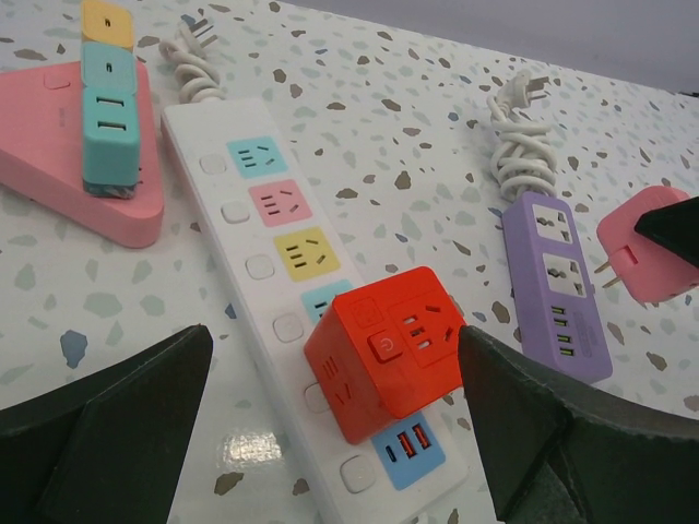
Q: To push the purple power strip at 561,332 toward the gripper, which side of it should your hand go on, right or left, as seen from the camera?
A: right
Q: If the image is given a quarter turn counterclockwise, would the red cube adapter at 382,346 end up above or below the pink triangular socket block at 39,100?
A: above
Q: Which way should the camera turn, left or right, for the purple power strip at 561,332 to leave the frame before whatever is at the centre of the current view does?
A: left
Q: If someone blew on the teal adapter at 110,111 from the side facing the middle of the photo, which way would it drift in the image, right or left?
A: left
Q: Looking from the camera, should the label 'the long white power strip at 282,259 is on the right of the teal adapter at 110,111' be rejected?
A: no
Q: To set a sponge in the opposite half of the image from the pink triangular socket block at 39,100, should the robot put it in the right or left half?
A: right
